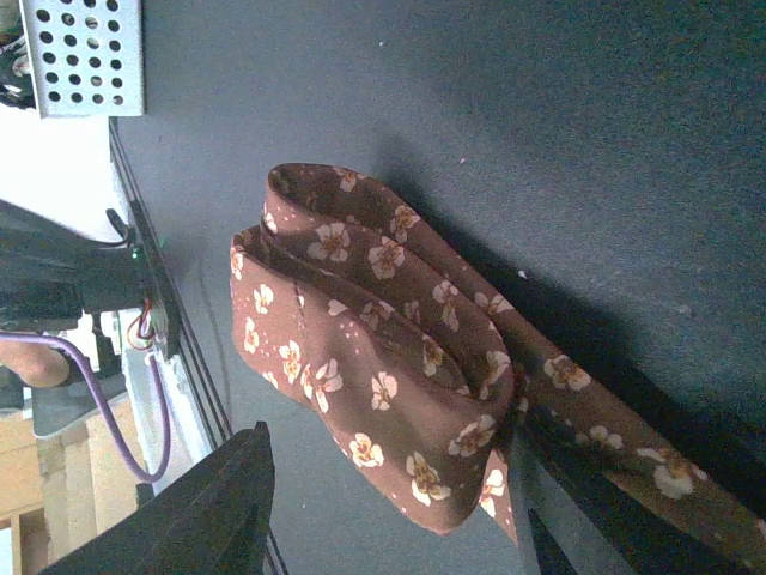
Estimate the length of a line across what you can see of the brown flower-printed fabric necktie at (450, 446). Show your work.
Physical span ≈ 4.6 cm
Opposite edges: (397, 507), (546, 339)
Span in pixels = √((546 - 397)² + (507 - 339)²) = 225 px
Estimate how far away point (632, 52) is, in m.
0.078
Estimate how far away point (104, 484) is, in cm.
318.2
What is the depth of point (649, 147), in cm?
7.8
